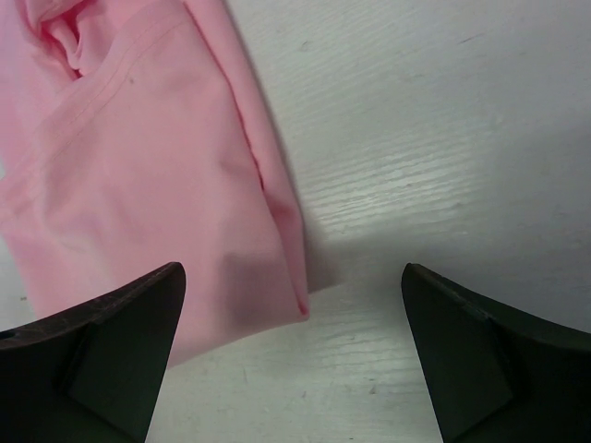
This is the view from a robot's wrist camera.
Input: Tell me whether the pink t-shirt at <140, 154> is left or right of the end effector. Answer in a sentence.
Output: Compared with the jaws, the pink t-shirt at <140, 154> is off to the left.
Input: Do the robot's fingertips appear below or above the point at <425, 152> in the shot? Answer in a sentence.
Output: The robot's fingertips appear below the point at <425, 152> in the shot.
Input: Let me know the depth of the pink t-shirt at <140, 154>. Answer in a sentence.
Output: The pink t-shirt at <140, 154> sits 0.22 meters from the camera.
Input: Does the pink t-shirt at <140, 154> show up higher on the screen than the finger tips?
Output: Yes.
